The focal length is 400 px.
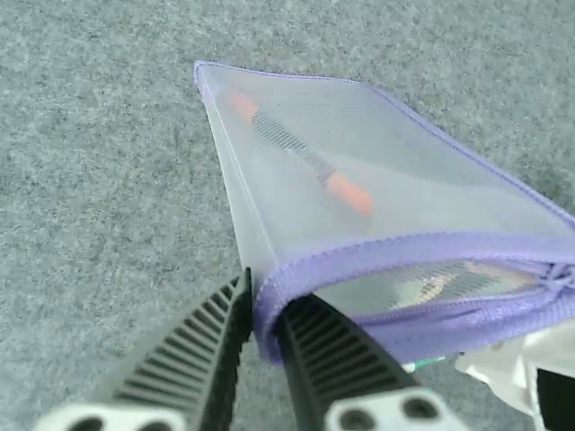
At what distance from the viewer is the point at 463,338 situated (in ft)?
0.462

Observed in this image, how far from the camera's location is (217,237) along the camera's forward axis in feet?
0.870

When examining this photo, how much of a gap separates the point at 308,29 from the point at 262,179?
18.7cm

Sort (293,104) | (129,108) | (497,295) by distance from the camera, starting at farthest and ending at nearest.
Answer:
1. (129,108)
2. (293,104)
3. (497,295)

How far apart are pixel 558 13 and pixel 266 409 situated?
402 mm

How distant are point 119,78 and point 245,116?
0.106 m

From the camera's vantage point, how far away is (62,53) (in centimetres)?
25.8

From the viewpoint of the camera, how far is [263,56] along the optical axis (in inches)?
11.31

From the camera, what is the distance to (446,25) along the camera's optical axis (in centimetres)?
32.4

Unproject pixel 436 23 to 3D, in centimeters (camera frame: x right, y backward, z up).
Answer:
(11.9, -32.3, 15.2)

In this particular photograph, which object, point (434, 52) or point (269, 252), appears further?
point (434, 52)

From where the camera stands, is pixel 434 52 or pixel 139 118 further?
pixel 434 52

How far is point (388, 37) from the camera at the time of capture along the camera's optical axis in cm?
31.2

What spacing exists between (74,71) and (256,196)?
0.611ft

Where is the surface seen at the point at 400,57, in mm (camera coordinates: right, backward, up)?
(88, -312, 121)

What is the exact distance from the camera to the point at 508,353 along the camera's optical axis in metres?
0.195

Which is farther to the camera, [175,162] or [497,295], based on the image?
[175,162]

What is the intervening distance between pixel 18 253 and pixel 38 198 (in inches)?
1.34

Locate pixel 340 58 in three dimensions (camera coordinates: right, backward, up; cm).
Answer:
(4.0, -30.0, 11.6)

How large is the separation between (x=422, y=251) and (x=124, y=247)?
0.197 metres

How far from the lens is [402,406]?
0.244 feet

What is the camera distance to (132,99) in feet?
0.865

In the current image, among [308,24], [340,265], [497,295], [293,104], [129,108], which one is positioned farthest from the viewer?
[308,24]
